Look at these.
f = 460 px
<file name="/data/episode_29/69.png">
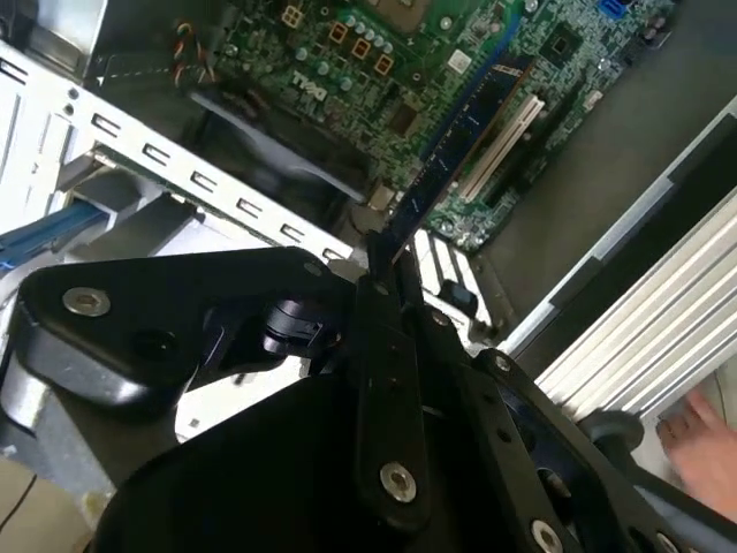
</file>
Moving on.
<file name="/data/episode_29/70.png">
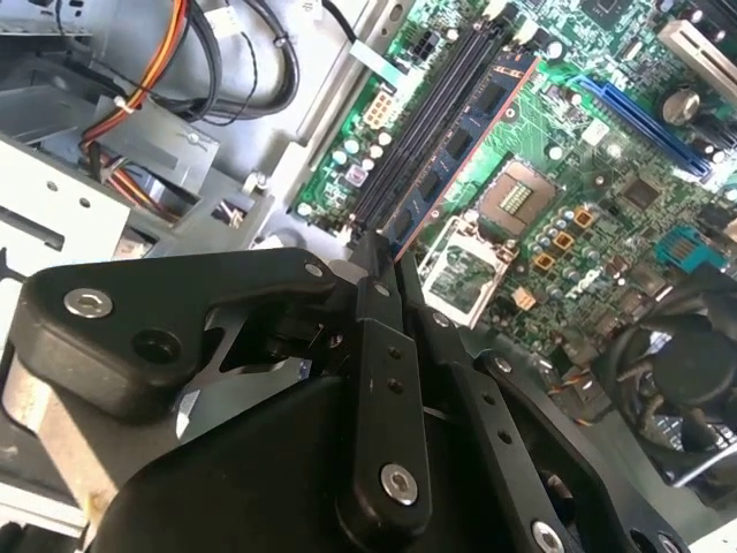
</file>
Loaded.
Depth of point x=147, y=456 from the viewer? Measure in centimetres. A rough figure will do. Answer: 6 centimeters
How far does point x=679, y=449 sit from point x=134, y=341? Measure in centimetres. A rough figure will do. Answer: 26 centimeters
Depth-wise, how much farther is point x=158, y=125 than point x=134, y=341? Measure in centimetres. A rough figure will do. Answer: 16 centimeters
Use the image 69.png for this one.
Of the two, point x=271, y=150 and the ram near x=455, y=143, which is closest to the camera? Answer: the ram near x=455, y=143
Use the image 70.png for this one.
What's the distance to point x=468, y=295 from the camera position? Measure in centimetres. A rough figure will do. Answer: 33 centimeters
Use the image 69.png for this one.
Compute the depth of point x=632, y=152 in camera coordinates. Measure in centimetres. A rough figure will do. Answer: 27 centimeters
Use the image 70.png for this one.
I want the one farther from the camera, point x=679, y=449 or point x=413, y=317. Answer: point x=679, y=449
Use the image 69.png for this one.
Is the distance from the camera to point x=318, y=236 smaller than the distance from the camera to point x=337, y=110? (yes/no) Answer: yes
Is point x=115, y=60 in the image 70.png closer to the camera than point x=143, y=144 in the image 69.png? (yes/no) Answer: no
